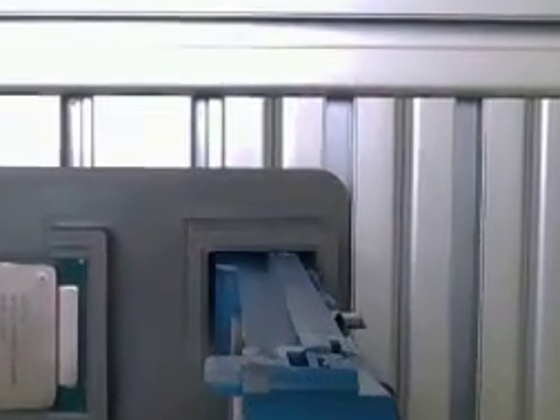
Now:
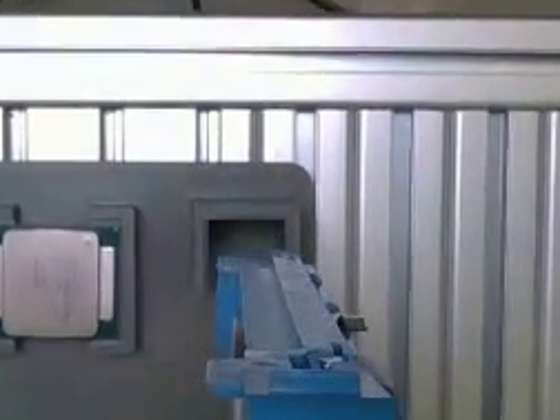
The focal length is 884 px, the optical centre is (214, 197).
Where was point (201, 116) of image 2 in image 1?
[198, 107]
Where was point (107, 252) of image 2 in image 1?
[69, 292]
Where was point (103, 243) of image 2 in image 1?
[62, 280]
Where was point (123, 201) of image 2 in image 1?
[92, 221]
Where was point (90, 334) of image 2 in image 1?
[45, 404]
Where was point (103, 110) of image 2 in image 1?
[65, 98]
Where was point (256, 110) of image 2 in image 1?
[269, 98]
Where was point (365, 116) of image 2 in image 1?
[417, 107]
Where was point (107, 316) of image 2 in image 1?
[69, 381]
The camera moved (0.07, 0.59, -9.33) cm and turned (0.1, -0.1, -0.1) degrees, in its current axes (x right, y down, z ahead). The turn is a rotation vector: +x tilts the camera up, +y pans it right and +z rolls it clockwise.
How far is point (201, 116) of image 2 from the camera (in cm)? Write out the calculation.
Match in image 1: (198, 107)
Lens distortion: small
With the camera's turn undone = (198, 107) rotated by (-0.1, 0.1, 0.1) degrees = (200, 109)
Parallax in y = 109 - 116 = -7 px, too small to triangulate
Depth by eye ~ 36.1 cm
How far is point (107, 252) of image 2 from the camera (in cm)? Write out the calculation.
Match in image 1: (69, 292)
Lens distortion: small
With the camera's turn undone = (69, 292) rotated by (-0.1, 0.1, 0.1) degrees = (70, 293)
Parallax in y = 293 - 252 = 41 px
Pixels from centre = 293 - 197 = 96 px
Depth = (focal length * move down - pixels from centre * move ahead) / parallax = (884 * 0.59 - 96 * (-9.33)) / 41 = (521.56 - (-895.68)) / 41 = 1417.24 / 41 = 34.6 cm
